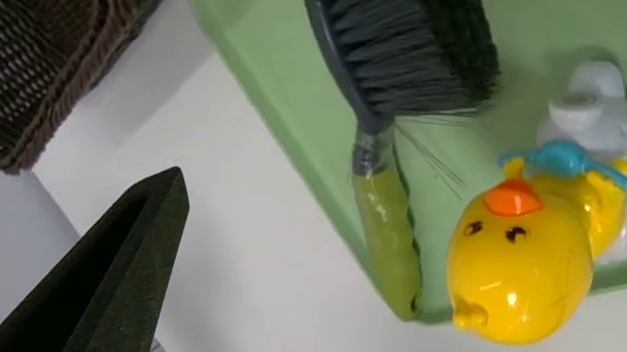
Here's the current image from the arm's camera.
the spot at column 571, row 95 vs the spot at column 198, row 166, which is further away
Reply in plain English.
The spot at column 198, row 166 is farther.
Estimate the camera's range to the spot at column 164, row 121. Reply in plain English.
It's 535 millimeters away.
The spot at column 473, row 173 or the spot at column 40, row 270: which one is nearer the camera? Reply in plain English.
The spot at column 473, row 173 is nearer the lens.
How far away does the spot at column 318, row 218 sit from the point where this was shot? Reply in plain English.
463 millimeters from the camera.
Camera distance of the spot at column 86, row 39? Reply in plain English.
About 349 millimeters from the camera.
